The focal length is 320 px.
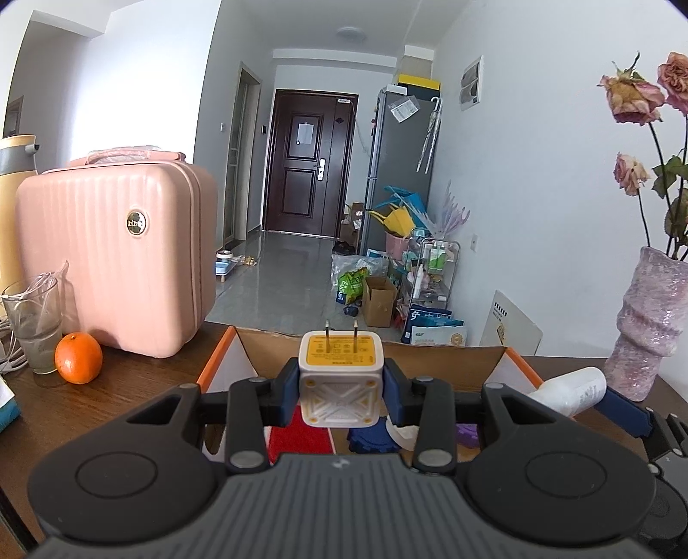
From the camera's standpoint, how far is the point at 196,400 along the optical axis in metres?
0.09

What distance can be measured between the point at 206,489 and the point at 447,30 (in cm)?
340.6

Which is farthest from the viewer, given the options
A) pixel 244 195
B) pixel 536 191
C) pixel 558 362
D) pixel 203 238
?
pixel 244 195

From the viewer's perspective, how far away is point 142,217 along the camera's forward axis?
0.909ft

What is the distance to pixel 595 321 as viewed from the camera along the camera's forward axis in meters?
0.71

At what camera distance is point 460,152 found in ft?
6.50

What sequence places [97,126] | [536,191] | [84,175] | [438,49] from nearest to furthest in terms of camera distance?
1. [84,175]
2. [536,191]
3. [97,126]
4. [438,49]

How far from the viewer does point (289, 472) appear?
0.179ft

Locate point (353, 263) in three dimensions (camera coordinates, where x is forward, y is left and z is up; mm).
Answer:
(2678, -91, 194)

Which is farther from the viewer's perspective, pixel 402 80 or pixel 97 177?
pixel 402 80

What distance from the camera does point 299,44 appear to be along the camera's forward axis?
3294 millimetres

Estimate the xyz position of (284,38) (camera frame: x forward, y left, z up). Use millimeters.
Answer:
(3117, 734, 3123)

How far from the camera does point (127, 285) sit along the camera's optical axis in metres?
0.30

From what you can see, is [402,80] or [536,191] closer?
[536,191]

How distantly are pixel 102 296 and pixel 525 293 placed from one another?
4.236ft

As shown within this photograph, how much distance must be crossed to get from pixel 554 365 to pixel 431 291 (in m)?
1.50

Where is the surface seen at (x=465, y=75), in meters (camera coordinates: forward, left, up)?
(1.755, -0.845, 1.466)

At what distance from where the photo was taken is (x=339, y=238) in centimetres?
453.8

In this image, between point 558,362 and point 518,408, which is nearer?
point 518,408

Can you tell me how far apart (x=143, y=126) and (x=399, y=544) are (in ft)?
9.90

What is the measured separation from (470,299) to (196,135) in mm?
2331

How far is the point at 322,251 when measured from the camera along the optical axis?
3954 mm

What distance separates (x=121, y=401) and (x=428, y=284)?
71.70 inches
